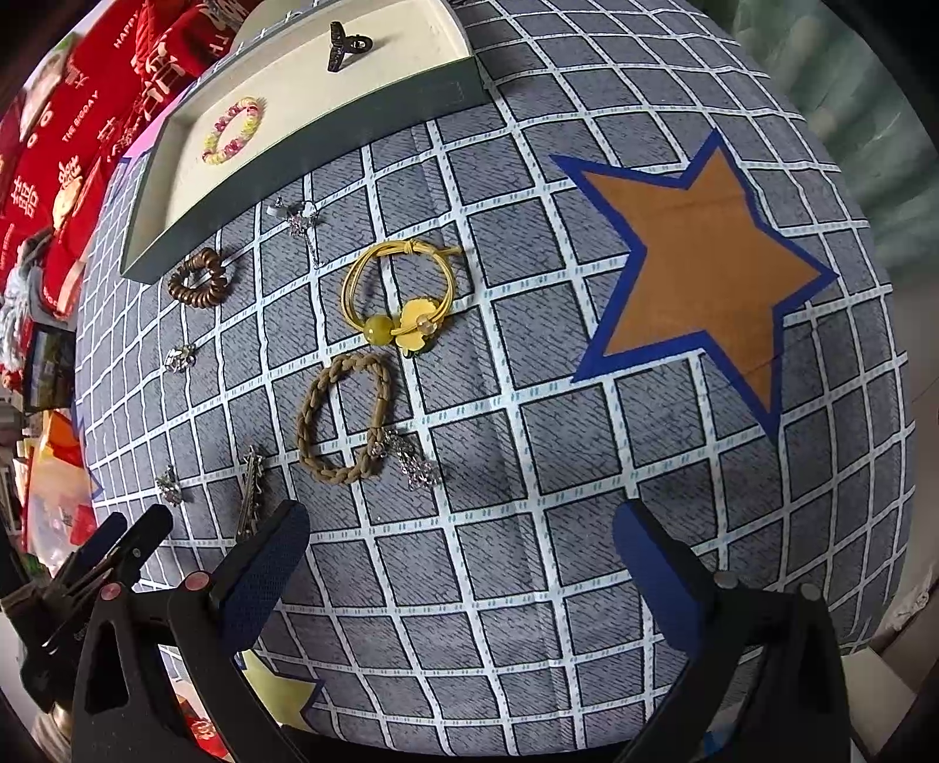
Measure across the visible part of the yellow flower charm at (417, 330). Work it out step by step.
Physical size ≈ 2.3 cm
Endpoints: (412, 352), (425, 298)
Size in the image = √((425 − 412)² + (352 − 298)²) = 56 px
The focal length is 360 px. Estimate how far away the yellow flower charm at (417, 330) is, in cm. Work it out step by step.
Distance = focal length × physical size / size in the image = 360 × 2.3 / 56 = 14.8 cm
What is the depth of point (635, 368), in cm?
13.1
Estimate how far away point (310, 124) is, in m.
0.13
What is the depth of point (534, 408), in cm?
13.9
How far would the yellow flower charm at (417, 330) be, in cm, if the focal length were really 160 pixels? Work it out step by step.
Distance = focal length × physical size / size in the image = 160 × 2.3 / 56 = 6.6 cm
